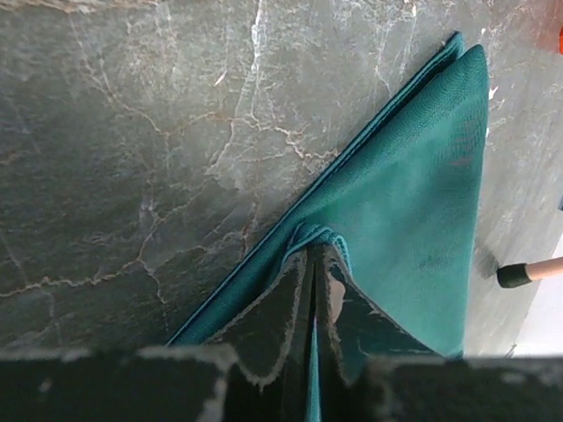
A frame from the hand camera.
Let me know the depth of pixel (458, 273).
a) 123 mm
b) 61 mm
c) 248 mm
d) 500 mm
c
Please tell me the depth of the grey marbled tabletop at (44, 80) as seen from the camera.
a) 170 mm
b) 78 mm
b
Based on this photo, what's the distance between the grey marbled tabletop at (44, 80) and the soft teal-green cloth napkin at (408, 199)?
a) 138 mm
b) 69 mm
a
Tell me the distance from the camera to the soft teal-green cloth napkin at (408, 199).
a) 189 mm
b) 644 mm
c) 284 mm
d) 428 mm
a
Give an estimate of the distance between pixel (166, 31) and pixel (453, 207).
a) 79 mm
b) 161 mm
b
Tell me the distance from the camera to pixel (166, 31).
a) 90 mm
b) 140 mm
c) 216 mm
a
How far does the camera sit from pixel (453, 207)?
a) 60 mm
b) 92 mm
c) 141 mm
d) 217 mm
d
